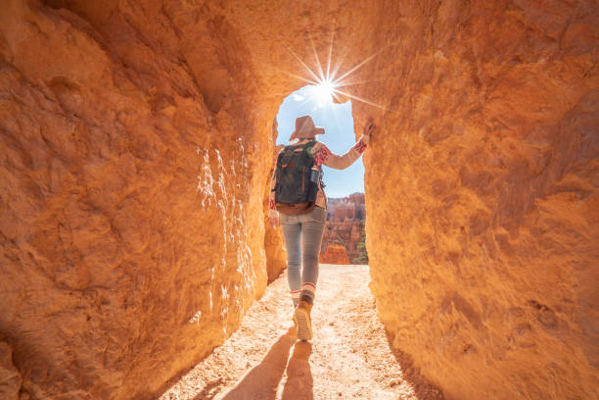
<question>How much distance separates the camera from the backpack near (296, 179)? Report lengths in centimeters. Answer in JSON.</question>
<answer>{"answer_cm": 218.9}</answer>
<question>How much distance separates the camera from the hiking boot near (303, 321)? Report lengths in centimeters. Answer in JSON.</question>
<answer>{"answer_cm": 204.3}</answer>
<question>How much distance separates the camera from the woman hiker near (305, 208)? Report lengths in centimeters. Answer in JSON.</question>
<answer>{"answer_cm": 214.7}</answer>
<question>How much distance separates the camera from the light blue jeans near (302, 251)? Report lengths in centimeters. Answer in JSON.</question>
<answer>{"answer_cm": 220.5}</answer>
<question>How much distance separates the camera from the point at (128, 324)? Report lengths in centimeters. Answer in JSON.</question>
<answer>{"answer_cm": 143.7}</answer>
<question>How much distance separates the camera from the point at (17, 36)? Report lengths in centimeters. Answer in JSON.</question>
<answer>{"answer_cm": 126.6}</answer>
